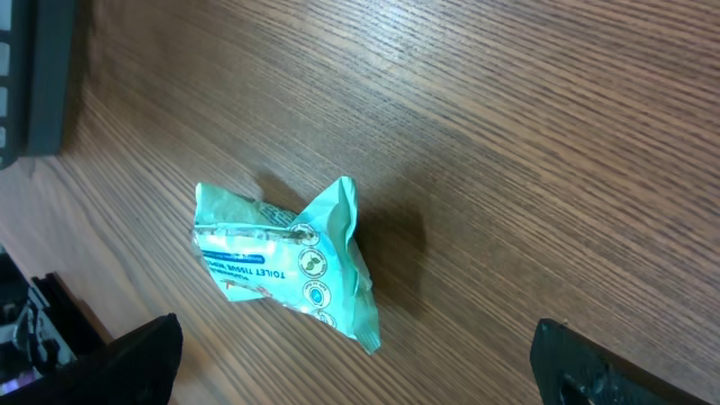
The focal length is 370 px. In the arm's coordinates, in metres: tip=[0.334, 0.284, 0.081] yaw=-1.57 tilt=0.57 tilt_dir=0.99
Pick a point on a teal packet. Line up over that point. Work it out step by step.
Teal packet: at (276, 253)
Spot straight below the gripper: (448, 252)
Gap right in the picture ≈ -0.070 m
Gap up in the picture ≈ 0.000 m
Picture right, in the arm's axes = (cos(yaw), sin(yaw)) = (cos(-1.57), sin(-1.57)) = (0.001, -1.000)
Picture up, in the arm's axes = (-sin(yaw), cos(yaw)) = (1.000, 0.001)
Move = gap right * picture right + gap up * picture up = -0.070 * (0.001, -1.000) + 0.000 * (1.000, 0.001) = (0.000, 0.070) m
New position = tip + move = (0.334, 0.284) + (0.000, 0.070) = (0.334, 0.354) m
Distance to move = sqrt(0.000^2 + 0.070^2) = 0.070 m
Lined up before the move (within 0.02 m)? 0.070 >= 0.02, so no
